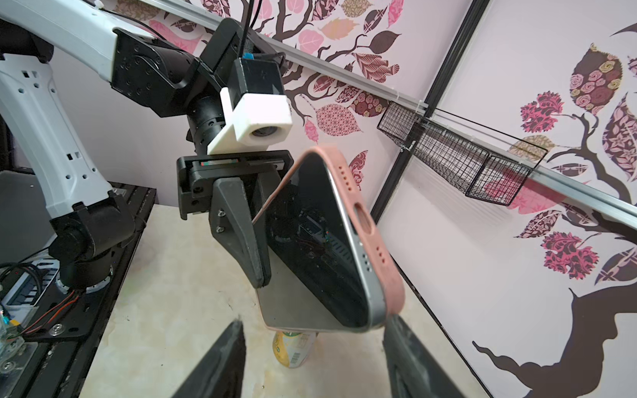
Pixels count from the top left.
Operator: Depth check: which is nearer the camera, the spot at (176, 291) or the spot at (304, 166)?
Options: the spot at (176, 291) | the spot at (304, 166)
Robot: the spot at (304, 166)
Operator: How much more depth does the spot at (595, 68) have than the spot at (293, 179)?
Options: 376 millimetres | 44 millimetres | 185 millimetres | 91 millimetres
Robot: 376 millimetres
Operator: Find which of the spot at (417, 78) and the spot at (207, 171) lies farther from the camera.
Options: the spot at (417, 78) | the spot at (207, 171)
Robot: the spot at (417, 78)
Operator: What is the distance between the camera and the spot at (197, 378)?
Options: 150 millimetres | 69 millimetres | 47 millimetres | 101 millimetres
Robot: 69 millimetres
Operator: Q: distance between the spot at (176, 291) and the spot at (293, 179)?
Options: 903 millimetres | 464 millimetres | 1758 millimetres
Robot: 464 millimetres
